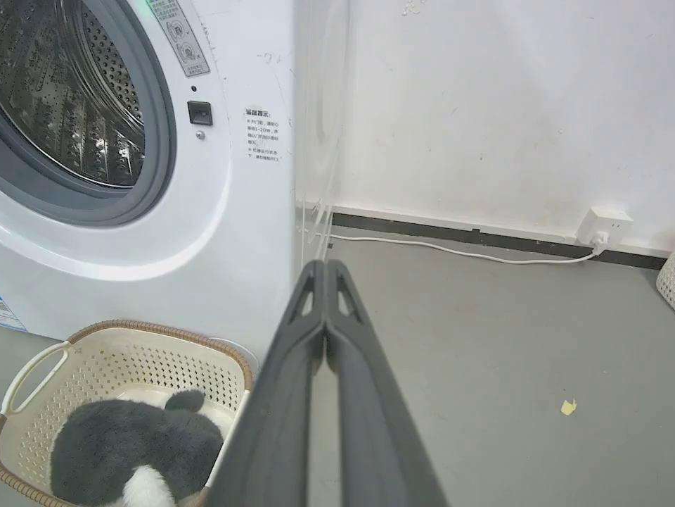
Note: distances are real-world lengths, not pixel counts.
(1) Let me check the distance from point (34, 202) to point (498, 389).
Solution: Close to 811 millimeters.
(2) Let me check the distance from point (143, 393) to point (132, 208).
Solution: Estimated: 354 millimeters.
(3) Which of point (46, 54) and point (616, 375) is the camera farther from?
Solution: Point (616, 375) is deeper.
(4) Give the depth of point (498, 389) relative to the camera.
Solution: Roughly 660 millimeters.
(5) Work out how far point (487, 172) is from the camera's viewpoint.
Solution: Approximately 849 millimeters.
